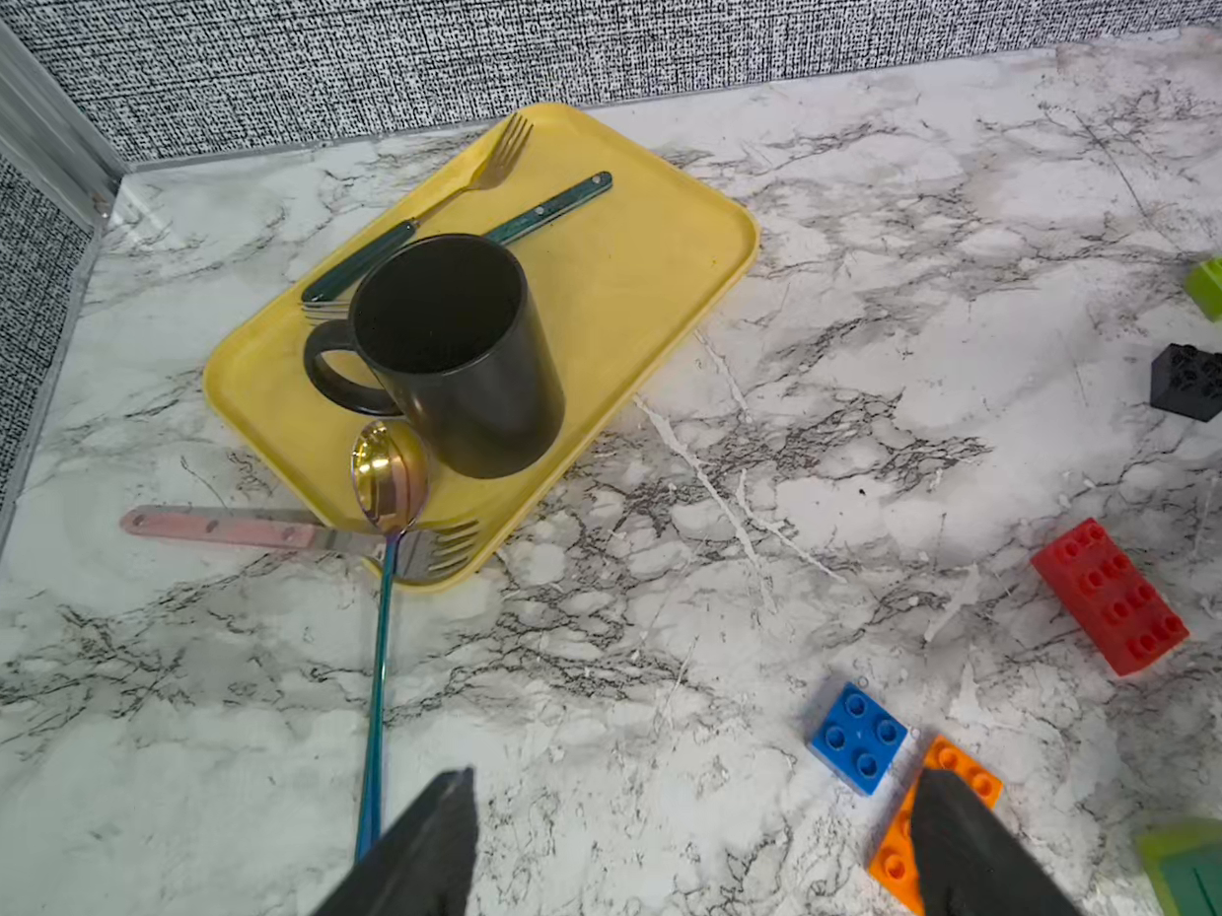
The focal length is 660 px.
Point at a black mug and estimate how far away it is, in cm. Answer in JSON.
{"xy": [441, 325], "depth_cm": 34.9}
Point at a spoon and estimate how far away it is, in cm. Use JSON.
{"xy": [389, 453], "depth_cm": 32.8}
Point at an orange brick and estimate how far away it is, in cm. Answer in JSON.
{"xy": [895, 868], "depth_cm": 27.2}
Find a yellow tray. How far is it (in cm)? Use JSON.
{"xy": [632, 263], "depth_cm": 42.5}
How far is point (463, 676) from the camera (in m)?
0.32
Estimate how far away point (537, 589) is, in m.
0.34
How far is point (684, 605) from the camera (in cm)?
33.1
